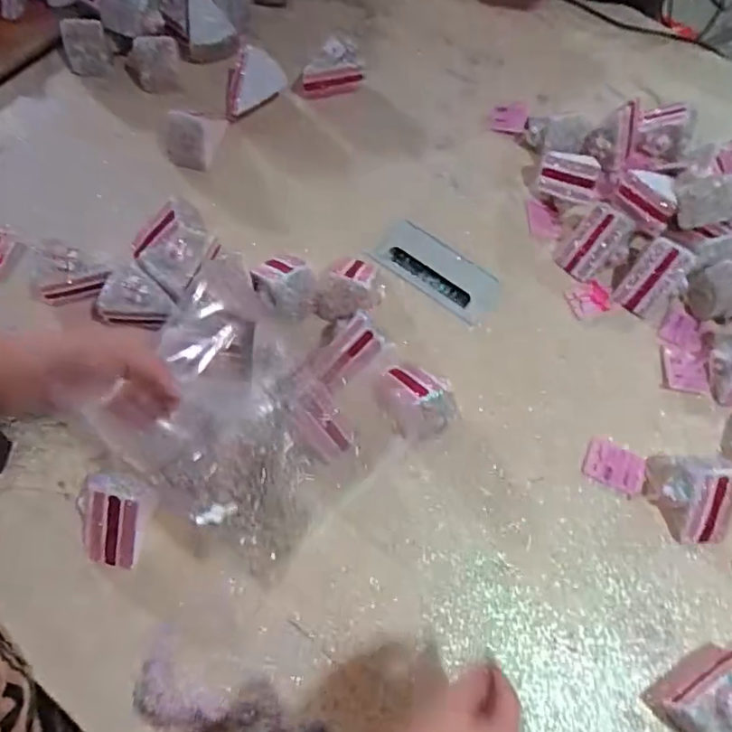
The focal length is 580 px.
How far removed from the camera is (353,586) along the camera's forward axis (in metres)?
0.58

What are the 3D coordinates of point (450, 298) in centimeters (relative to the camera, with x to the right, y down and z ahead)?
(10.4, -8.3, 71.2)

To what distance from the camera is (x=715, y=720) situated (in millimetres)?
497

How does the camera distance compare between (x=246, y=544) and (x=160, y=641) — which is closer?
(x=246, y=544)

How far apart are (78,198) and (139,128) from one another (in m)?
0.13

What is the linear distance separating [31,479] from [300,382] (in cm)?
29.5

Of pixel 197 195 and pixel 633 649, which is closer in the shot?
pixel 633 649

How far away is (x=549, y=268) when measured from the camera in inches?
28.33

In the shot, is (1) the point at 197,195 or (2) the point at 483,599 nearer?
(2) the point at 483,599

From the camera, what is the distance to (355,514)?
60.2 centimetres

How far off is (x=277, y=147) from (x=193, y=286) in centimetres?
27.5

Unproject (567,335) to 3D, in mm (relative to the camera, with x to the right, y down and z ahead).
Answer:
(239, -36, 682)

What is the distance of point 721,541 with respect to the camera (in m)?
0.59

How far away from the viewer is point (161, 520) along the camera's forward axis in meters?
0.59

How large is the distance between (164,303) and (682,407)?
1.954 feet

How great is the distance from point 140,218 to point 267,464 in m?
0.44

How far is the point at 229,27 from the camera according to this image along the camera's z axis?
2.739ft

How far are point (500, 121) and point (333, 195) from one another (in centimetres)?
25.3

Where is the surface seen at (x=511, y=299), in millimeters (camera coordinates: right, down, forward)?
(177, -81, 704)

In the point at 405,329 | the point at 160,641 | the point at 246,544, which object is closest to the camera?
the point at 246,544

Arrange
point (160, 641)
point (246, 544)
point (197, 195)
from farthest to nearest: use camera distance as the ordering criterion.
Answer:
point (197, 195), point (160, 641), point (246, 544)

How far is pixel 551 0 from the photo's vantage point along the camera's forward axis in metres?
0.92

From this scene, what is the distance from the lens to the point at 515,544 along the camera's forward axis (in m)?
0.60
